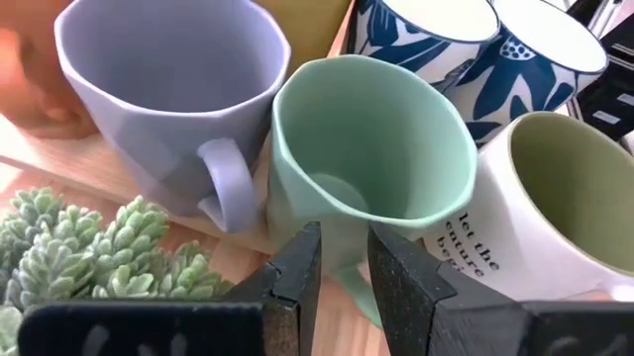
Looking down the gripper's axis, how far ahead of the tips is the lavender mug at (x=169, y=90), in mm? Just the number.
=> 101
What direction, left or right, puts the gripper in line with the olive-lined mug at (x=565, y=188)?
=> right
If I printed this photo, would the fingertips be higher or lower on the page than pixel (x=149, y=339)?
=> higher
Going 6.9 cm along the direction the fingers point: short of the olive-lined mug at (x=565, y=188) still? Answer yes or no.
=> yes
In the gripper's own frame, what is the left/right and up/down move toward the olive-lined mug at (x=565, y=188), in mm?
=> right: 152, down: 21
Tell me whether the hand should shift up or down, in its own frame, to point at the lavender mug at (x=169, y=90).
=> up
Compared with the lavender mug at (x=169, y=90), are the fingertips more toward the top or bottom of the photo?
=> bottom
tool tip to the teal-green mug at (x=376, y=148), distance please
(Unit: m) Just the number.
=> 0.096
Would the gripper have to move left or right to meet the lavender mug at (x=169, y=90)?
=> left
